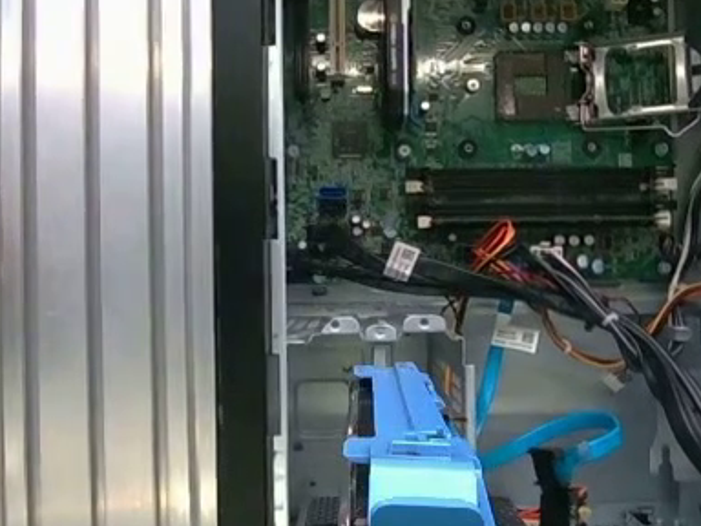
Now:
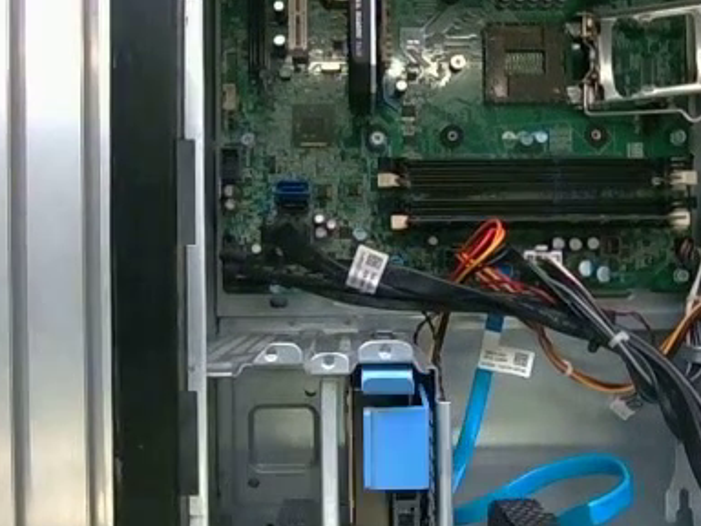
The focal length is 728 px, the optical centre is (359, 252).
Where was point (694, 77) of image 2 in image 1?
[675, 98]
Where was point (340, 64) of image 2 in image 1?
[372, 87]
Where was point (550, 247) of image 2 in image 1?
[552, 243]
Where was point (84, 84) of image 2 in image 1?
[150, 103]
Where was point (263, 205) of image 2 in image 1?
[307, 208]
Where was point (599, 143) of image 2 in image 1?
[594, 154]
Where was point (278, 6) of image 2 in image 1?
[320, 37]
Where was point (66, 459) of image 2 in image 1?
[135, 427]
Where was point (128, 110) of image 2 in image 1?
[227, 135]
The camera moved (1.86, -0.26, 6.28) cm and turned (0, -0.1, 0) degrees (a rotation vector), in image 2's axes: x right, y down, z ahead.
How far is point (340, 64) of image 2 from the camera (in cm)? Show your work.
Match in image 1: (372, 87)
Lens distortion: small
Corrected for the turn = (372, 87) rotated by (0, 0.1, 0) degrees = (373, 87)
Parallax in x = 373 − 340 = 33 px
Pixels from centre = 373 − 359 = 14 px
Depth = (focal length × move right − pixels from centre × move ahead) ÷ parallax = (728 × 1.86 − 14 × 6.28) ÷ 33 = (1354.08 − 87.92) ÷ 33 = 1266.16 ÷ 33 = 38.4 cm
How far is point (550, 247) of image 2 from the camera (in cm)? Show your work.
Match in image 1: (552, 243)
Lens distortion: small
Corrected for the turn = (552, 243) rotated by (0, 0.1, 0) degrees = (553, 243)
Parallax in y = 243 − 247 = -4 px, too small to triangulate
Depth by eye ≈ 37.0 cm
